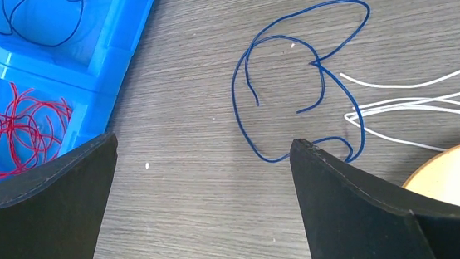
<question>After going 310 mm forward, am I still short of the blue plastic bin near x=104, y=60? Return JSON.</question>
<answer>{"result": false}</answer>
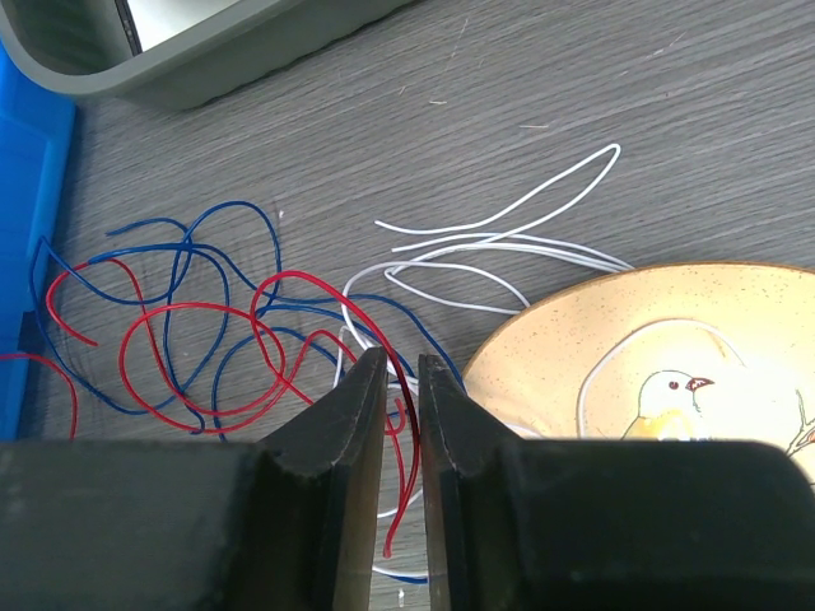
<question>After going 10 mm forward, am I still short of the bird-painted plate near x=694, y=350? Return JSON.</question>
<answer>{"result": true}</answer>
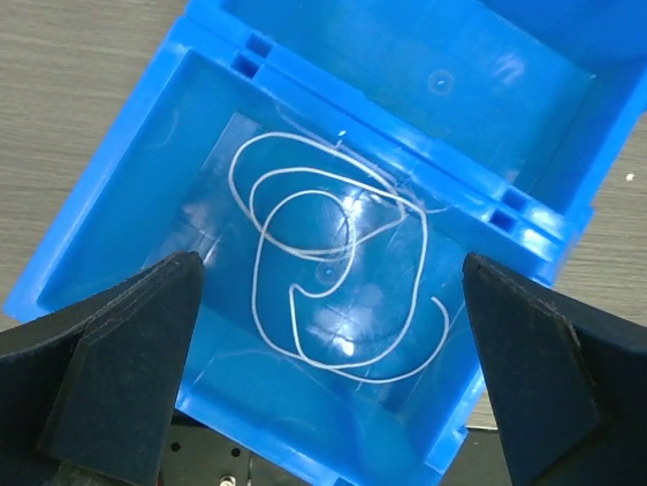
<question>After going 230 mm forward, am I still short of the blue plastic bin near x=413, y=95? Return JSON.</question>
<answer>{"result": false}</answer>
